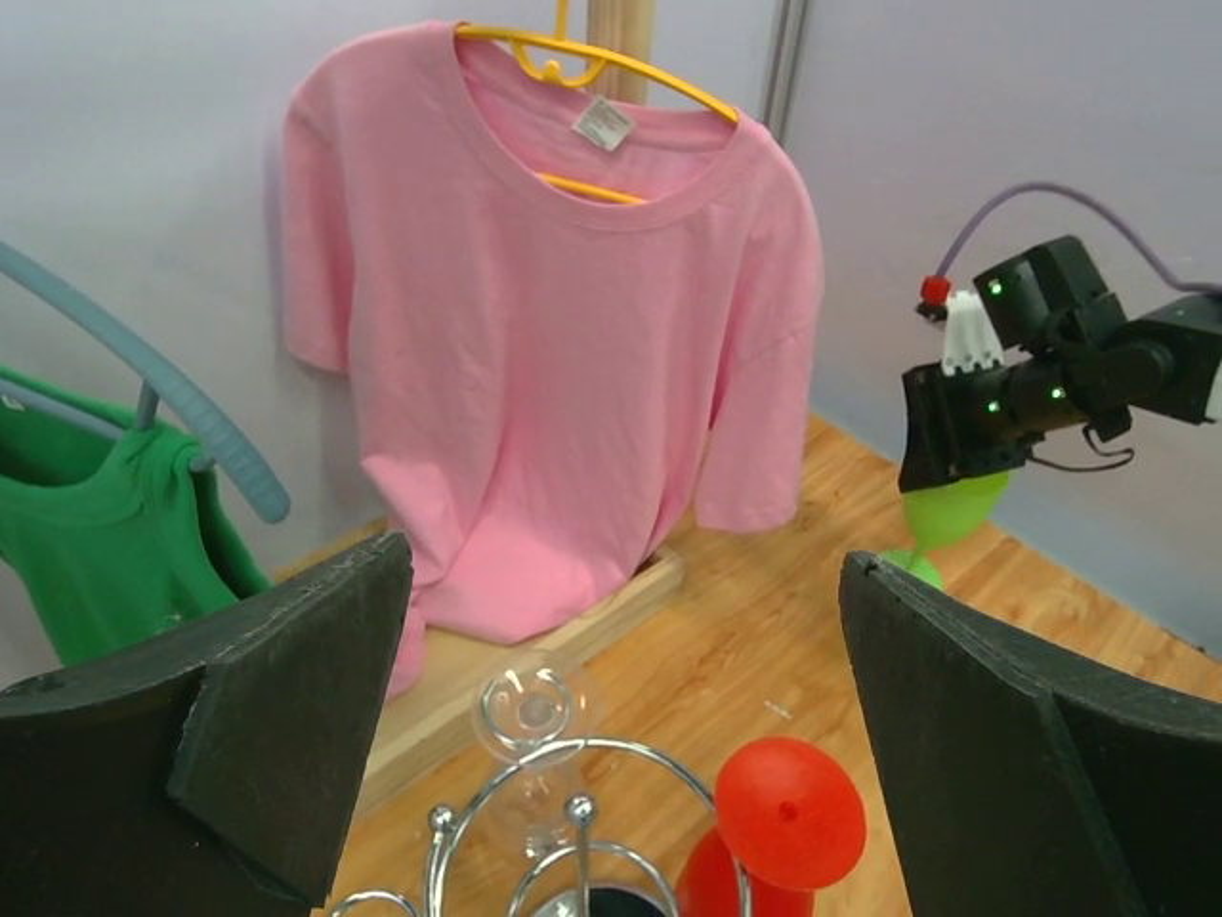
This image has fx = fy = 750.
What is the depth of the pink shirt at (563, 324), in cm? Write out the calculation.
Real size ≈ 45.7 cm
Endpoints: (478, 42), (636, 565)
Apparent size = √((636 - 478)² + (565 - 42)²) = 546 px
Depth = focal length × real size / apparent size = 750 × 45.7 / 546 = 62.8 cm
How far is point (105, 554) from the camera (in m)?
0.37
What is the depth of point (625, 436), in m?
0.64
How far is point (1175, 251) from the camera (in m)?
0.67
